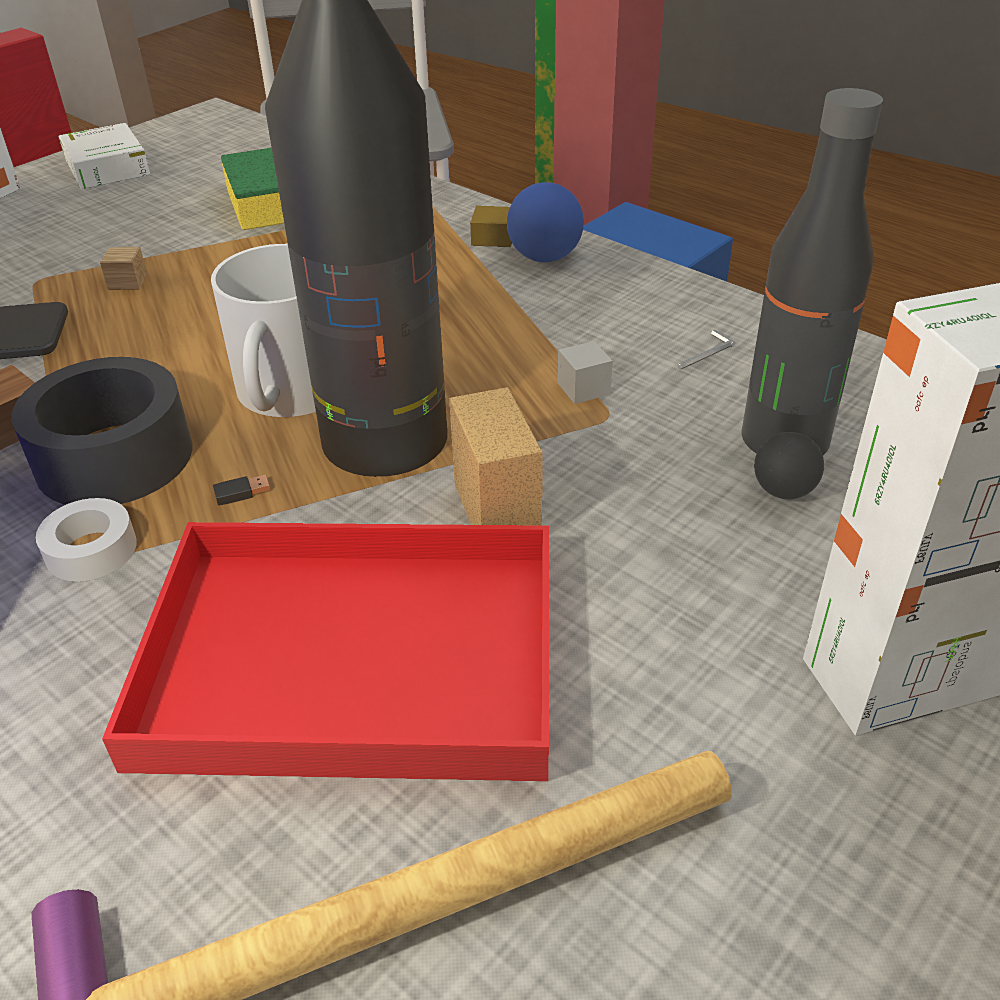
Question: Tell me how far it is between the cube at column 123, row 268 and the block at column 490, row 226.
Answer: 32 cm

Question: Need to know if pixel column 816, row 630 is further from the camera than pixel column 448, row 455. Write 1 for yes and 0 for no.
Answer: 0

Question: Need the farther of pixel column 913, row 653 and the ball at column 545, row 222 from the camera.
Answer: the ball at column 545, row 222

Question: Checking: how far is the block at column 490, row 226 from my camera right now?
Answer: 92 cm

Question: I'd like to know which is nearer the camera: pixel column 656, row 797 or the bottle at column 816, row 284.
Answer: pixel column 656, row 797

Question: What's the z-distance of the cube at column 123, row 268 from the camera?
Answer: 87 cm

Question: So how far is the bottle at column 816, row 284 from pixel column 448, row 455?
Answer: 26 cm

Question: So how far away from us is pixel column 327, row 555 in this picture?
Answer: 62 cm

